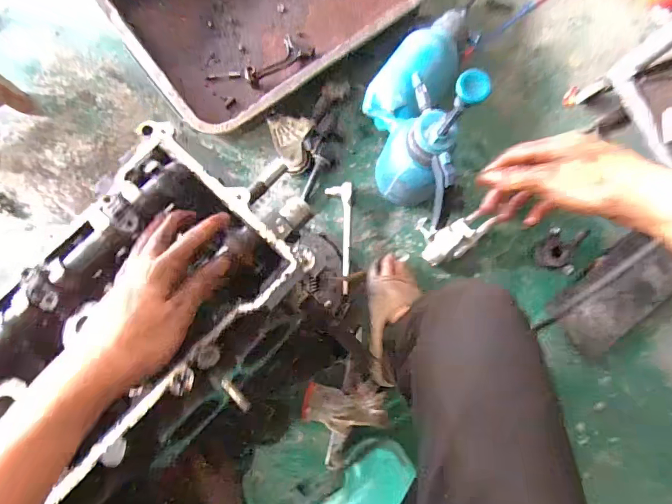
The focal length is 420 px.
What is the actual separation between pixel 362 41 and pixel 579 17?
1.918ft

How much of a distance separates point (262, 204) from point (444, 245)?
39.4 cm

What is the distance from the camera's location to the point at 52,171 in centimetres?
93.6

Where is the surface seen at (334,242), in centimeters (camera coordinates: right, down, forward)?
(-0.2, -1.9, 89.0)

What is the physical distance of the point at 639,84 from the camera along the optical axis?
2.825 ft

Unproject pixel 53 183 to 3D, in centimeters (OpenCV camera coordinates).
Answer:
(-60.7, -14.7, 93.4)

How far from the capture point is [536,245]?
910 mm

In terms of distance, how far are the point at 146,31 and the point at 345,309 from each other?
0.723 meters

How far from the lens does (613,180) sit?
278mm

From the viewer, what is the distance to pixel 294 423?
0.882 m

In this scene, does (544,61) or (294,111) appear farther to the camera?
(544,61)

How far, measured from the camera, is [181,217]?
376mm

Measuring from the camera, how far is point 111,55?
971 millimetres

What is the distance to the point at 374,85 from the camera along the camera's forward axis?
0.876 m

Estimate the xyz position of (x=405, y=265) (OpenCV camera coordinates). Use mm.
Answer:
(152, 30, 904)

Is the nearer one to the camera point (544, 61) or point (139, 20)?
point (139, 20)

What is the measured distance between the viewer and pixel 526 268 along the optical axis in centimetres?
92.5

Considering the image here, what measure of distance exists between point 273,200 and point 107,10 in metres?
0.505

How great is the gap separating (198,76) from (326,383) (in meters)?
0.721

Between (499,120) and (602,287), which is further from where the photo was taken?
(499,120)

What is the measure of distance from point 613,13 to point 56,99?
4.325ft
